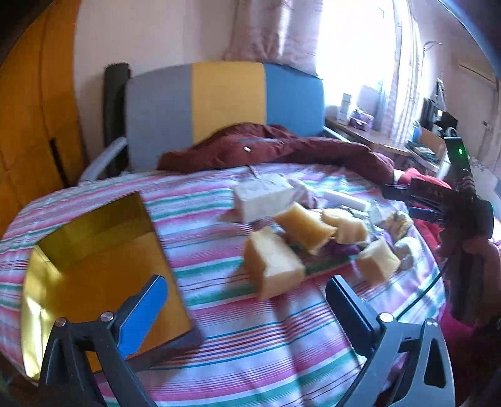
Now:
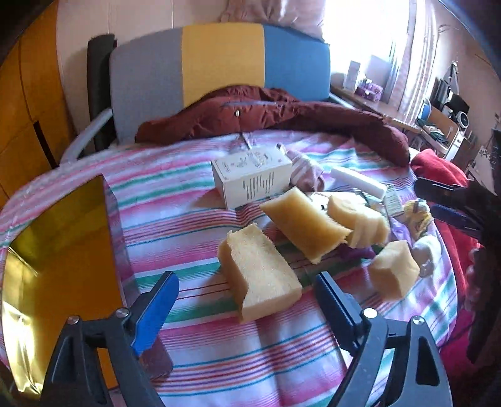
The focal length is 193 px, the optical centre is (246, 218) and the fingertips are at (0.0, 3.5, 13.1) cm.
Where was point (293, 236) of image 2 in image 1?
[296, 235]
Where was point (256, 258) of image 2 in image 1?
[270, 248]
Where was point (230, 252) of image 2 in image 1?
[251, 244]
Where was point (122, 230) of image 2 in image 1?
[158, 236]
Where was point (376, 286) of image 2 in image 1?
[364, 276]
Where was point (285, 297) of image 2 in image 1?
[292, 273]
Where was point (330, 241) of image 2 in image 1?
[322, 237]
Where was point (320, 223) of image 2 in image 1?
[314, 224]
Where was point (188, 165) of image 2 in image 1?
[209, 190]
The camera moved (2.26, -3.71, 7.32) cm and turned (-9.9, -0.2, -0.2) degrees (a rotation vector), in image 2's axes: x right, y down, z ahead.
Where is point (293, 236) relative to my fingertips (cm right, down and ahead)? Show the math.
Same point in image 1: (296, 235)
Lens distortion: small
Corrected for the turn = (296, 235) rotated by (9.9, 0.2, 0.2) degrees = (297, 202)
Parallax in y = 202 − 236 = -34 px
Pixels from centre = 202 − 218 = -16 px
Depth = (focal length × move down − pixels from centre × move ahead) / parallax = (193 × (-3.71) − (-16) × 7.32) / (-34) = (-716.03 − (-117.12)) / (-34) = -598.91 / (-34) = 17.6 cm
Right of the camera = (x − centre x) × depth / focal length = (293 − 246) × 17.6 / 193 = 4.3 cm
Down from the camera = (y − centre y) × depth / focal length = (236 − 218) × 17.6 / 193 = 1.6 cm
Offset = (right, down, depth) − fingertips = (4.3, 1.6, 17.6) − (0.0, 3.5, 13.1) = (4.3, -1.9, 4.5) cm
Between the fingers? no
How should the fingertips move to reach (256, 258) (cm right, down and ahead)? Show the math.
Same point in image 1: (270, 248)
Lens distortion: small
Corrected for the turn = (270, 248) rotated by (9.9, 0.2, 0.2) degrees = (270, 215)
Parallax in y = 215 − 258 = -43 px
Pixels from centre = 215 − 218 = -3 px
Depth = (focal length × move down − pixels from centre × move ahead) / parallax = (193 × (-3.71) − (-3) × 7.32) / (-43) = (-716.03 − (-21.96)) / (-43) = -694.07 / (-43) = 16.1 cm
Right of the camera = (x − centre x) × depth / focal length = (256 − 246) × 16.1 / 193 = 0.8 cm
Down from the camera = (y − centre y) × depth / focal length = (258 − 218) × 16.1 / 193 = 3.3 cm
Offset = (right, down, depth) − fingertips = (0.8, 3.3, 16.1) − (0.0, 3.5, 13.1) = (0.8, -0.2, 3.0) cm
Between the fingers? no
